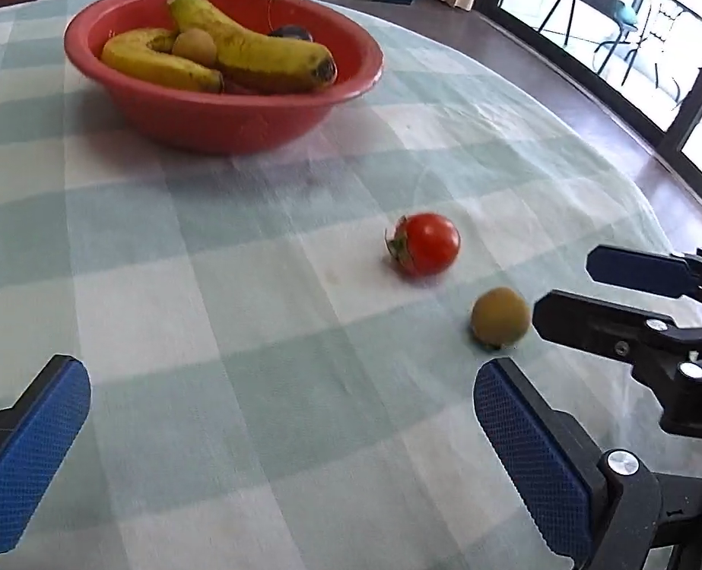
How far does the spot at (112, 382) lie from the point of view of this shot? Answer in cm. About 17.1 centimetres
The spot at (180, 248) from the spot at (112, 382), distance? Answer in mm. About 80 millimetres
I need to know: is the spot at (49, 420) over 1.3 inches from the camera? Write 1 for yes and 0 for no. 1
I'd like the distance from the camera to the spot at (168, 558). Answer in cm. About 13.7 centimetres
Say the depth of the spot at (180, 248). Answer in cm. About 22.3 centimetres
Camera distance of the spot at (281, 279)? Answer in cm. About 22.9 centimetres
